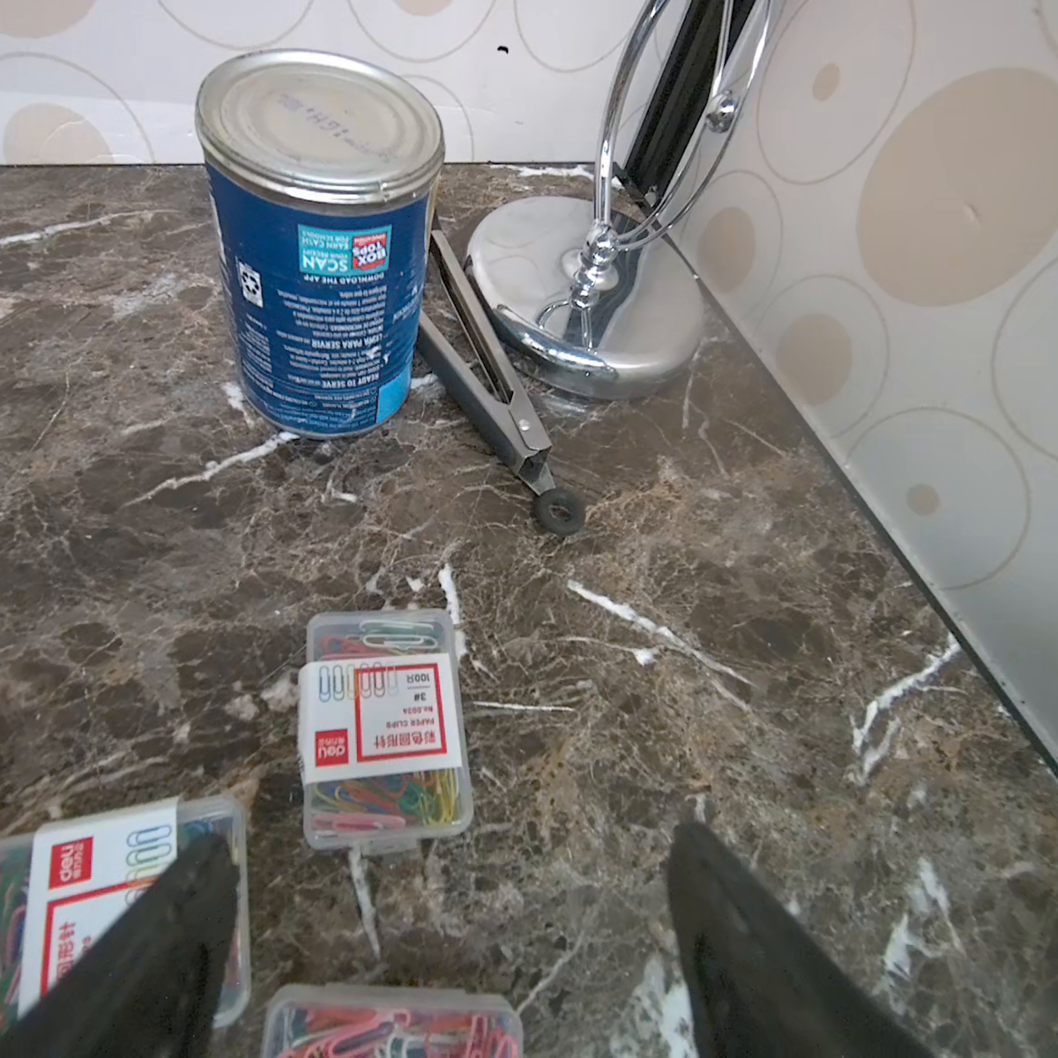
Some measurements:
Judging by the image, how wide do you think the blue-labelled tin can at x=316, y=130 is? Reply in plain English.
Width-wise, the blue-labelled tin can at x=316, y=130 comes in at 7.5 centimetres.
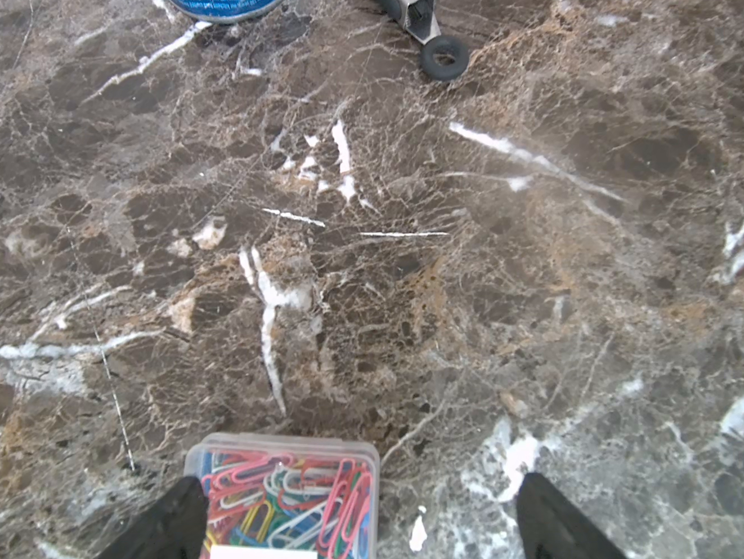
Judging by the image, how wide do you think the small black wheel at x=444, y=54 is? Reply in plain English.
Width-wise, the small black wheel at x=444, y=54 comes in at 2.3 centimetres.
